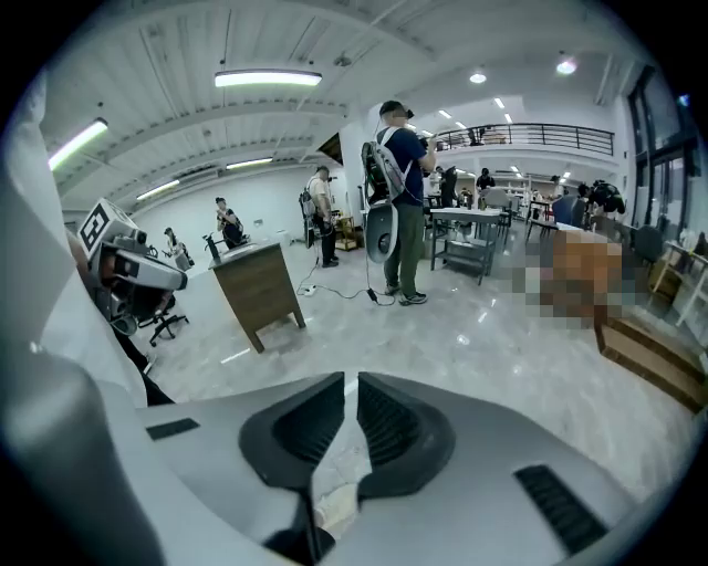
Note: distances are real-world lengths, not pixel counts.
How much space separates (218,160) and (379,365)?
521.8 centimetres

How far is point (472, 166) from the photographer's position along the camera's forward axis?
165.02 inches

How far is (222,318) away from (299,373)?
142.2cm

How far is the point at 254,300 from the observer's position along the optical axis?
3.506 feet

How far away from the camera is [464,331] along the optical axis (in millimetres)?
1095

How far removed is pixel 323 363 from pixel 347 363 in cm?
16.5

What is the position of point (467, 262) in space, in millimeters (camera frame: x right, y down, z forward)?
(1376, -354, 1788)

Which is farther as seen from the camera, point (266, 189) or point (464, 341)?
point (266, 189)

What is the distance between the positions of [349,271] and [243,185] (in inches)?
175.49

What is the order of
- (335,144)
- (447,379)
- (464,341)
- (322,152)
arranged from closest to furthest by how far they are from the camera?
(447,379), (464,341), (335,144), (322,152)

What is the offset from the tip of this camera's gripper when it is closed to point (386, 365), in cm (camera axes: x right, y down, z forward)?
(21.1, 40.3, 87.2)

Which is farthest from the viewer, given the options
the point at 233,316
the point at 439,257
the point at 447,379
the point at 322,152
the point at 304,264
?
the point at 322,152

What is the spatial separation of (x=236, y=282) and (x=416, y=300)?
142.2cm

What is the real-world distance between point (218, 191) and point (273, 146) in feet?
6.898

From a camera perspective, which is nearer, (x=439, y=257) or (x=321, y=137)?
(x=439, y=257)

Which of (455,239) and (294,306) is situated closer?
(294,306)

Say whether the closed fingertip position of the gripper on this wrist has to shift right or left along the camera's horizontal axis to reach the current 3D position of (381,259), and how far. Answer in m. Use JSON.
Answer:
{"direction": "right", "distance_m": 0.214}

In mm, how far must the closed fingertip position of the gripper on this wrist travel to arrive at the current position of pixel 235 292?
1147

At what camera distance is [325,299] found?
1797mm

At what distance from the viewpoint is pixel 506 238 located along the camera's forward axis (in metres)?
1.794

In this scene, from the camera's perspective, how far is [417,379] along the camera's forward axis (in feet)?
2.796

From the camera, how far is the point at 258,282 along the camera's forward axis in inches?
41.48

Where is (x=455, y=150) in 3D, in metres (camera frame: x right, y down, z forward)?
(3.474, -4.828, 4.205)

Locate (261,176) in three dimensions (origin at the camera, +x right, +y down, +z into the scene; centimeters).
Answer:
(-274.5, -345.0, 405.2)

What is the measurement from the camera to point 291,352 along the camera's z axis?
117.7 centimetres

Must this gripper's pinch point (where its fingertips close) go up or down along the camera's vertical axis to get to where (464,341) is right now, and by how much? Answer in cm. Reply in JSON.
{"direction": "down", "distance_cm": 28.9}

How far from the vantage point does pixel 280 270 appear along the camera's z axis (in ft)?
3.731
